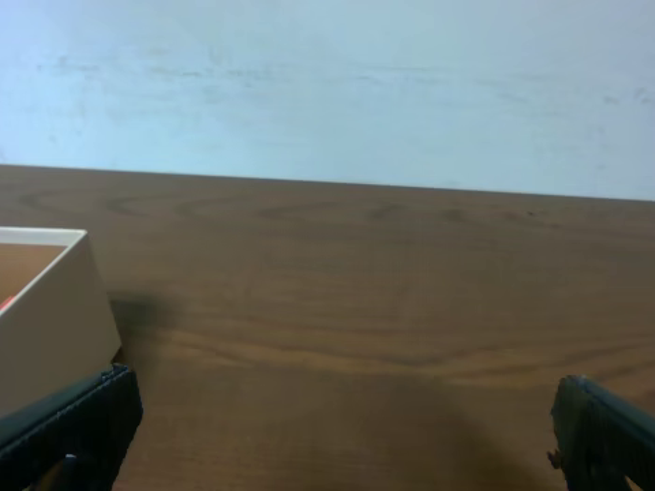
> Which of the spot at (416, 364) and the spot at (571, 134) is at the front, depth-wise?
spot at (416, 364)
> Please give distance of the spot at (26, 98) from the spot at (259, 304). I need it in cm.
47.2
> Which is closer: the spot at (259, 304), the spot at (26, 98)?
spot at (259, 304)
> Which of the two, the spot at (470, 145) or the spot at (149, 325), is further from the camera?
spot at (470, 145)
